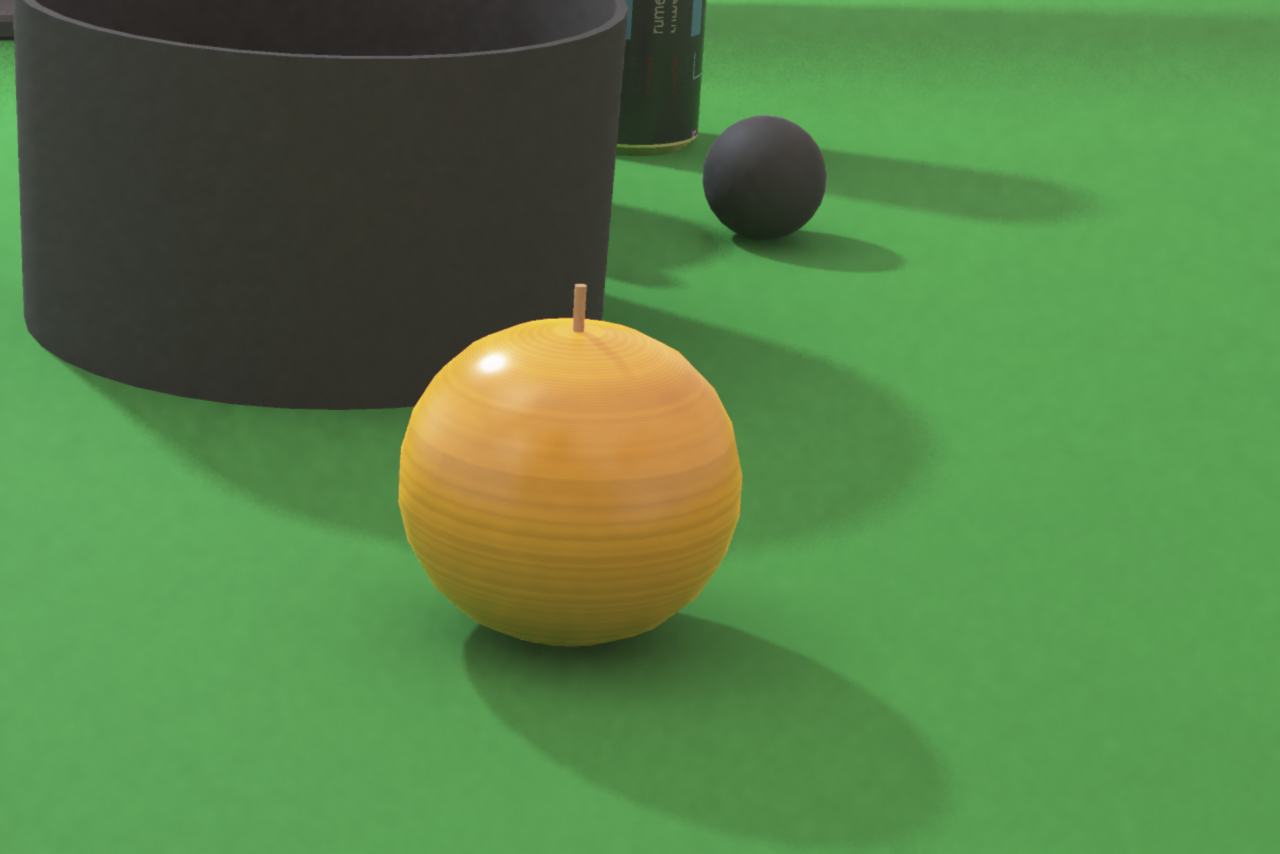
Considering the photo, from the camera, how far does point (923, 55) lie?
4.249 ft

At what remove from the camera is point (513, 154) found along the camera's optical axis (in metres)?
0.83

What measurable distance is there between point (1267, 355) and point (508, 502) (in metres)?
0.35

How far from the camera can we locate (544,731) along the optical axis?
2.119ft

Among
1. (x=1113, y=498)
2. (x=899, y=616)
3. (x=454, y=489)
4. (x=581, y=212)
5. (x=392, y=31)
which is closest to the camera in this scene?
(x=454, y=489)

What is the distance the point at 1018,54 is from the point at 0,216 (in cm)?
48.9

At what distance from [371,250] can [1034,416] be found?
18.7 cm

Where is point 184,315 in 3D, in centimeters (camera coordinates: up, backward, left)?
(2.9, -82.4, 11.9)

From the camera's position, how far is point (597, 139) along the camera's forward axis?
85.8 cm

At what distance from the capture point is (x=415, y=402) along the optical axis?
835 millimetres

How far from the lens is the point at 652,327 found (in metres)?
0.92

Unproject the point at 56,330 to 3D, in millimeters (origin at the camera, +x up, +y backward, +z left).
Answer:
(26, -855, 159)

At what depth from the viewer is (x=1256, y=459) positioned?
2.739 ft

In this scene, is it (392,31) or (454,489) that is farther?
(392,31)

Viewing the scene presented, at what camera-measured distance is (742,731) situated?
2.138 feet

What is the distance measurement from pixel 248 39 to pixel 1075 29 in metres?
0.51

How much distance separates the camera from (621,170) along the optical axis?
1.09 meters

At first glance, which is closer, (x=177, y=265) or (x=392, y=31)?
(x=177, y=265)

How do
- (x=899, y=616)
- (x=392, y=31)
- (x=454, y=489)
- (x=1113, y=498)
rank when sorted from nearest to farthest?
(x=454, y=489) → (x=899, y=616) → (x=1113, y=498) → (x=392, y=31)

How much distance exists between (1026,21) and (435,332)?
0.61 metres

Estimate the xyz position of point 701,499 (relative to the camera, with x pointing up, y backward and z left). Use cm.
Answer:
(-1.5, -66.3, -1.3)

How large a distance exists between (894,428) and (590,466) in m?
0.21
